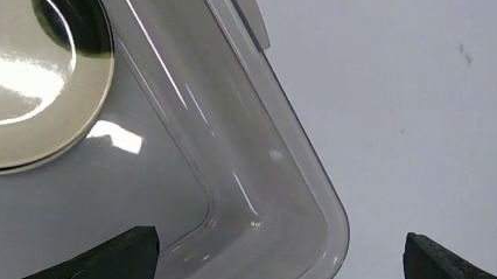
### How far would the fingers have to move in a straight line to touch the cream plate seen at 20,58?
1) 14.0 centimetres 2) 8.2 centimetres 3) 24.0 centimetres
3) 24.0 centimetres

